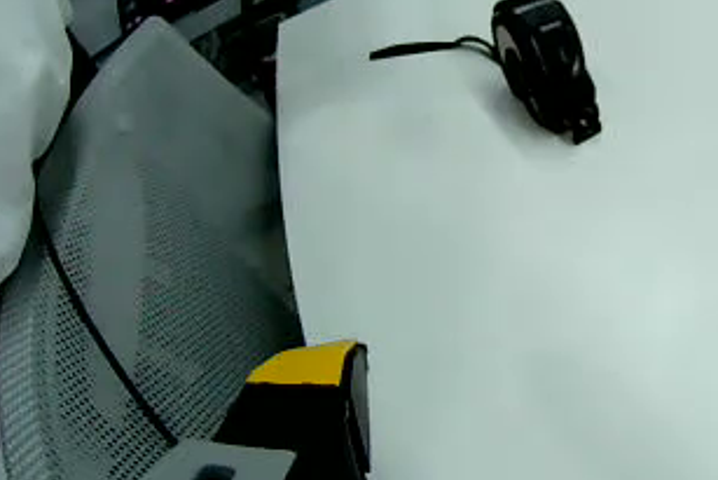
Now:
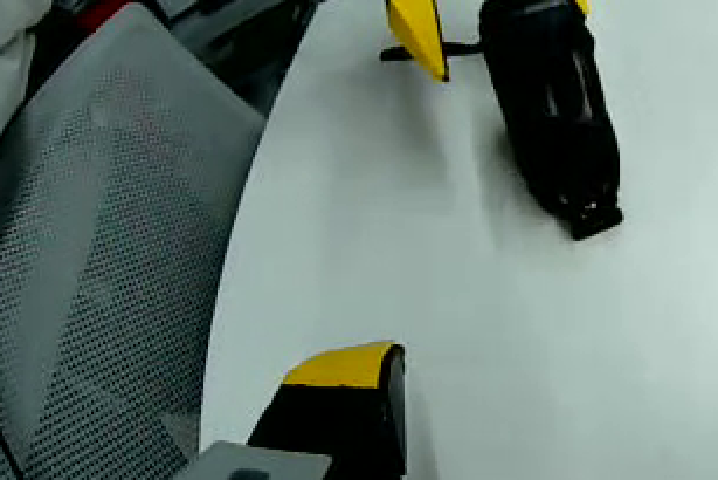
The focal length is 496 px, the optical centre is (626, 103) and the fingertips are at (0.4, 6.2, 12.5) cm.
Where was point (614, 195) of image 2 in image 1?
[596, 115]
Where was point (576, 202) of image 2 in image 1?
[574, 122]
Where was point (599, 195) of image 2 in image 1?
[587, 115]
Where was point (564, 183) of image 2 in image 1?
[566, 109]
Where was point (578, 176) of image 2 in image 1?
[575, 104]
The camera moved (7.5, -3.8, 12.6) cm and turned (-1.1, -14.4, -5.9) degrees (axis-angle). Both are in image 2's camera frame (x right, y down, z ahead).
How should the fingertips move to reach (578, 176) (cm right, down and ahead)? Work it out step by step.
Match in image 1: (575, 104)
Lens distortion: small
Corrected for the turn = (575, 104) rotated by (1.1, 14.4, 5.9) degrees = (701, 96)
Disparity in x = 701 − 578 = 123 px
Pixels from centre = 701 − 626 = 75 px
Depth = (focal length × move right − pixels from centre × move ahead) / disparity = (496 × 7.5 − 75 × 12.6) / 123 = (3720 − 945) / 123 = 2775 / 123 = 22.6 cm
Right of the camera = (x − centre x) × depth / focal length = (578 − 626) × 22.6 / 496 = -2.2 cm
Down from the camera = (y − centre y) × depth / focal length = (176 − 103) × 22.6 / 496 = 3.3 cm
Offset = (right, down, depth) − fingertips = (-2.2, 3.3, 22.6) − (0.4, 6.2, 12.5) = (-2.6, -2.9, 10.1) cm
Between the fingers? no
